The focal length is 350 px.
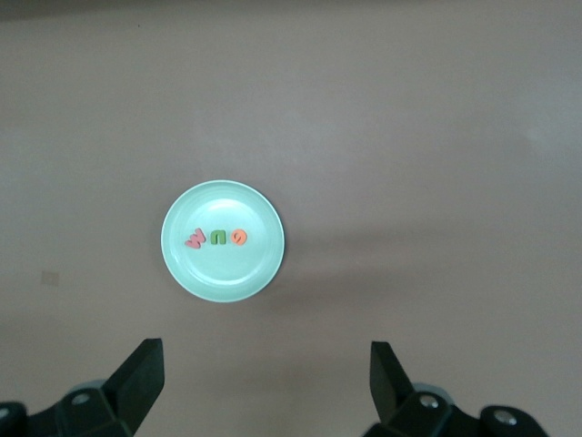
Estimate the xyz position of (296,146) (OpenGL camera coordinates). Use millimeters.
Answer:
(6, 121, -577)

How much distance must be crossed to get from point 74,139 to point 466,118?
64.8 cm

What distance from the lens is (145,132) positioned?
57.7cm

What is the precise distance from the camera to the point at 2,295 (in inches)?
23.75

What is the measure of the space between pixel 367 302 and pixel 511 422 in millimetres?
516

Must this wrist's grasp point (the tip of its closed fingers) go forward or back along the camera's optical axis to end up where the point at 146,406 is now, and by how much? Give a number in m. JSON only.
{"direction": "back", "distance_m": 0.030}

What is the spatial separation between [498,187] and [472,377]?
328 millimetres

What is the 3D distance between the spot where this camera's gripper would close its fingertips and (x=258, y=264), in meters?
0.424

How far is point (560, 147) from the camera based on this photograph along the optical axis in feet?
1.876

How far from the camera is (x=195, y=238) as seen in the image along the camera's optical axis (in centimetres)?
58.3

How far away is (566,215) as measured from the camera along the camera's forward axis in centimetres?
58.1

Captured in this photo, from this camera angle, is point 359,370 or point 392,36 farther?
point 359,370

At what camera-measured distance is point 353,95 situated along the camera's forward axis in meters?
0.569

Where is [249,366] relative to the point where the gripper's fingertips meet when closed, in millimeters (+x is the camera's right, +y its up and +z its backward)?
(-65, -194, -445)

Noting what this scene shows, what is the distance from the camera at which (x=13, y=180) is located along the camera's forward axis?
58.5 centimetres

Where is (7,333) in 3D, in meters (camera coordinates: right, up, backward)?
(-0.499, -0.198, -0.609)

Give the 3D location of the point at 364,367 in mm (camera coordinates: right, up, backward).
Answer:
(122, -253, -603)

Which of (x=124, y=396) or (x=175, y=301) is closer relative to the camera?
(x=124, y=396)

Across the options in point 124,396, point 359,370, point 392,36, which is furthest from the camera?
point 359,370

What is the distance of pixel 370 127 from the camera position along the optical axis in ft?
1.880

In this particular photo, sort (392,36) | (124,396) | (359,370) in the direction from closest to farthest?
(124,396)
(392,36)
(359,370)

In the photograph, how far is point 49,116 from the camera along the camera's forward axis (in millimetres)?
575

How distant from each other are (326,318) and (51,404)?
51.3 cm

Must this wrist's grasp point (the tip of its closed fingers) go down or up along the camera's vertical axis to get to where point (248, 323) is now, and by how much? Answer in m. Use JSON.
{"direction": "down", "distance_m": 0.118}

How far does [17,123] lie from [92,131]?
0.409ft

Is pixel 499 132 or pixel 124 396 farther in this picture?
pixel 499 132

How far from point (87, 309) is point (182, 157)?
310 mm
